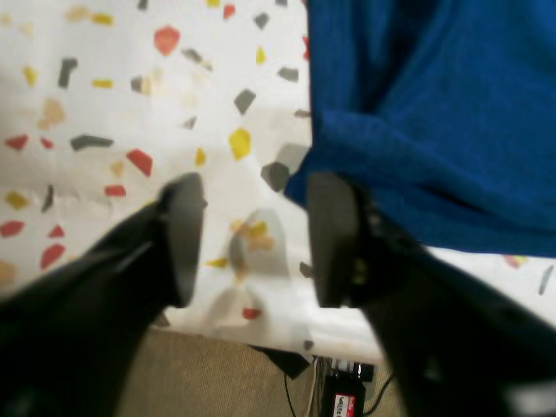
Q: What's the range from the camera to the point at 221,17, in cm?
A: Depth: 15.4 cm.
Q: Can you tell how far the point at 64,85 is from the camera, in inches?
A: That's 5.7 in.
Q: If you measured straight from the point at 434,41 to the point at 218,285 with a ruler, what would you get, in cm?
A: Just about 15.8 cm.
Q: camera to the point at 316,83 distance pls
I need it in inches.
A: Around 6.2 in.
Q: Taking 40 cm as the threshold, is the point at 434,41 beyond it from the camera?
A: nope
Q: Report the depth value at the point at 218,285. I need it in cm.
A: It's 14.1 cm away.
